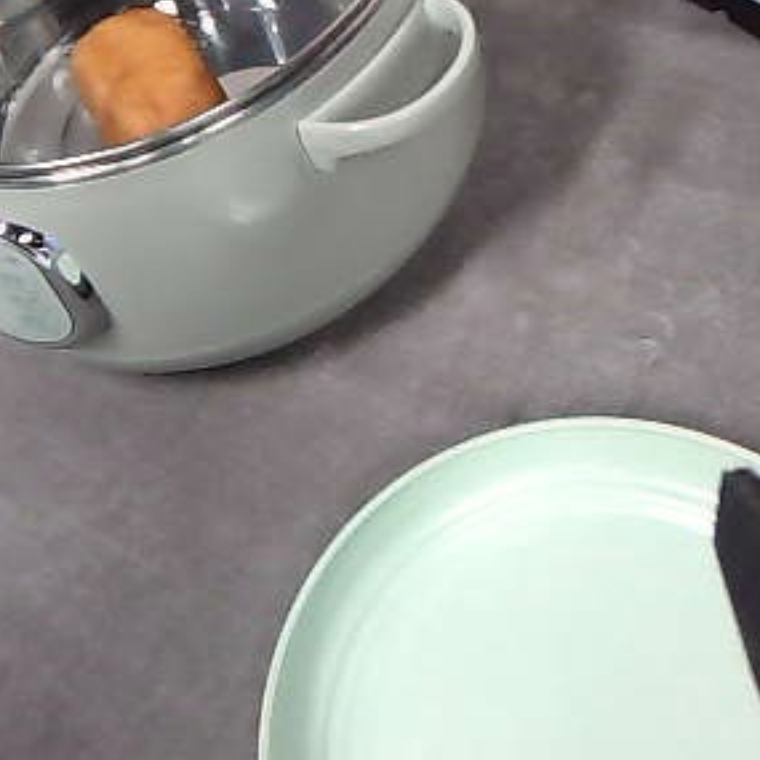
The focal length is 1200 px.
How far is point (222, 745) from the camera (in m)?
0.398
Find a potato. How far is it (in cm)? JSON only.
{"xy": [148, 73], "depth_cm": 47.1}
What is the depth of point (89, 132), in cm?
53.7
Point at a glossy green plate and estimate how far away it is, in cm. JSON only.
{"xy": [545, 657], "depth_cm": 37.9}
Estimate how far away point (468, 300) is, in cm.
48.0
